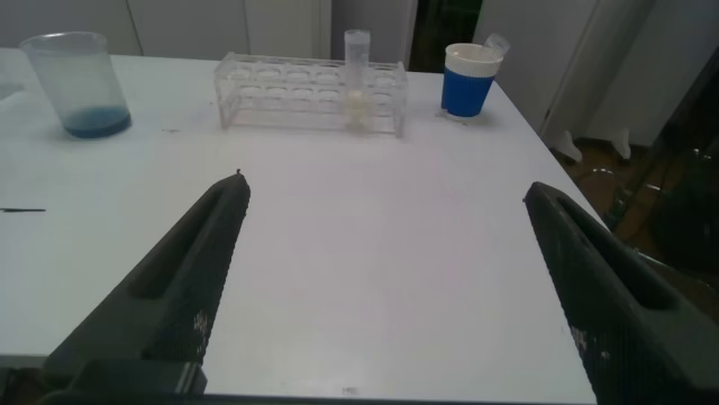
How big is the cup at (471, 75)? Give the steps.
Actual size ≈ 10.0 cm
Edge pixels: (468, 115), (475, 44)
Apparent size = √((475 − 468)² + (115 − 44)²) = 71 px
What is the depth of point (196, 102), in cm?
52.9
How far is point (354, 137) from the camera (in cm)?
47.8
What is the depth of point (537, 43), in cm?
144.8
